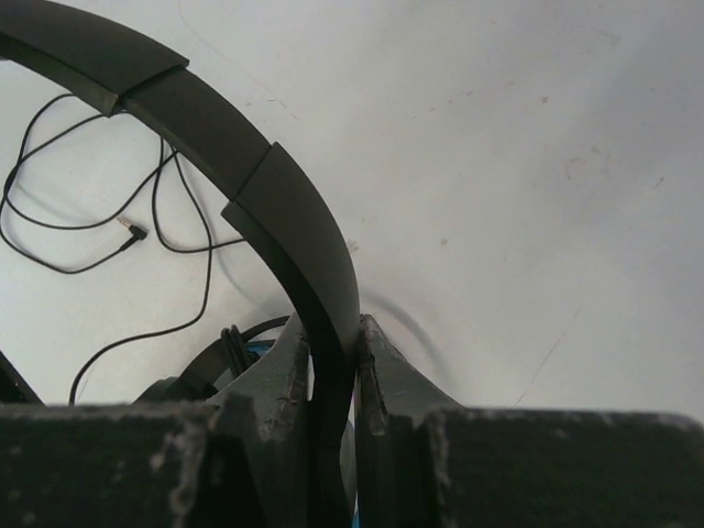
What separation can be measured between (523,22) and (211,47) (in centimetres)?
25.3

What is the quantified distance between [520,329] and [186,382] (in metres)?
0.241

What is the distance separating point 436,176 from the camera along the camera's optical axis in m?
0.370

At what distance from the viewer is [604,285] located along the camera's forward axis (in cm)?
35.5

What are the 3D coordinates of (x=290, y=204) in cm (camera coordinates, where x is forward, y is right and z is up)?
(9.4, -1.2, 1.2)

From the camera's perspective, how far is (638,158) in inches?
14.23

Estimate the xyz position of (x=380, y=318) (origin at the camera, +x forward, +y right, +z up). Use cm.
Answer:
(36.4, 2.1, -4.2)

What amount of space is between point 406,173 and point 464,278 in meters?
0.093

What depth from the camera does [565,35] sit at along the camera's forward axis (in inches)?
14.68

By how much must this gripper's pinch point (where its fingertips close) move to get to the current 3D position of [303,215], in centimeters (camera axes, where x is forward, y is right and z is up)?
(-5.3, -0.4, 2.8)

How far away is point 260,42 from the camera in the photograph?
0.388m

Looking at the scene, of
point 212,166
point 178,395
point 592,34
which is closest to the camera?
point 212,166

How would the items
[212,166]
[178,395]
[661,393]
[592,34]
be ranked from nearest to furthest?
[212,166] → [178,395] → [661,393] → [592,34]

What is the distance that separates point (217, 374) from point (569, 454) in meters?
0.307

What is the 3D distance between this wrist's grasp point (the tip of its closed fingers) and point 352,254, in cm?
22.1

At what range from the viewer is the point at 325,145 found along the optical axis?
37.7 cm

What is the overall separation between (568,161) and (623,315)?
0.121m

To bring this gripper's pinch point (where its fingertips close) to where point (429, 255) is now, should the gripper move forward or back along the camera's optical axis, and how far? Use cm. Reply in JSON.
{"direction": "forward", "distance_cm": 21.6}

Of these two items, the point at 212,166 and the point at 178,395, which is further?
the point at 178,395

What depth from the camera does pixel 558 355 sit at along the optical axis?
35.3cm

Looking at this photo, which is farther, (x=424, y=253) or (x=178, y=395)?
(x=424, y=253)

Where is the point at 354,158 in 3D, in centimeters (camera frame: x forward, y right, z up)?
(37.5, 0.2, 8.3)

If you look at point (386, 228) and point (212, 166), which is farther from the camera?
point (386, 228)

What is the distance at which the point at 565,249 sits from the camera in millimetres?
359

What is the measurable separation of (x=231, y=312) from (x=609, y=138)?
320 mm

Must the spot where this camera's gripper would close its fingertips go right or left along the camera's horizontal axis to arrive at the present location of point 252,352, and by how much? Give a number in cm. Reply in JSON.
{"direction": "left", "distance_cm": 6.3}

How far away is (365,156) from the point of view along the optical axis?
0.374 meters
